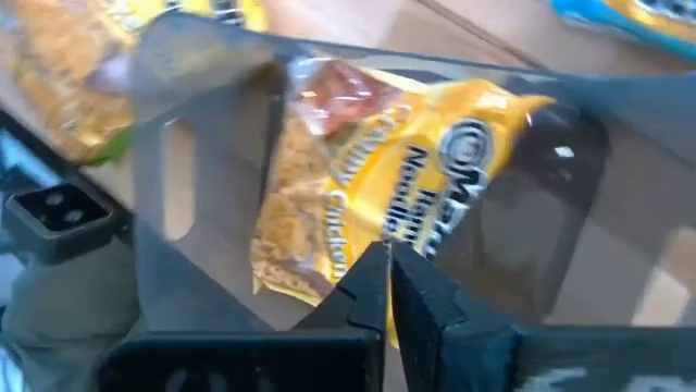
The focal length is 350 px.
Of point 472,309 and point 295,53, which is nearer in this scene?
point 472,309

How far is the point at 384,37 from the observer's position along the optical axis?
0.582 feet

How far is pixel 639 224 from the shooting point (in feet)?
0.534

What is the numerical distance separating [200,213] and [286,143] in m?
0.126

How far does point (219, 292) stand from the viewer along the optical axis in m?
0.257

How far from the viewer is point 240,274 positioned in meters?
0.247

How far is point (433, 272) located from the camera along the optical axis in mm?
81

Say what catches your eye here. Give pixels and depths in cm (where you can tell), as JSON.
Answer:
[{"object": "yellow Maruchan packet", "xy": [359, 173], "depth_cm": 14.3}, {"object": "clear plastic tub", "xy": [544, 186]}]

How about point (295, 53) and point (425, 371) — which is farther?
point (295, 53)

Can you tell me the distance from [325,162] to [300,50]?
79 mm

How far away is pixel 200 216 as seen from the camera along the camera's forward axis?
0.244 meters

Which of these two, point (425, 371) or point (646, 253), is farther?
point (646, 253)

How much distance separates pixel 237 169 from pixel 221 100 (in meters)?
0.043

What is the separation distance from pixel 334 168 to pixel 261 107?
0.089 m

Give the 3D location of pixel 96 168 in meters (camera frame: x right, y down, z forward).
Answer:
(-0.193, -0.021, 0.262)

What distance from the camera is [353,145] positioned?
141mm

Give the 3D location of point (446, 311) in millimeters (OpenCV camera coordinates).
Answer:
(17, 21, 64)

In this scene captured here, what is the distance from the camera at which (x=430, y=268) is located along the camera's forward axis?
0.085 meters
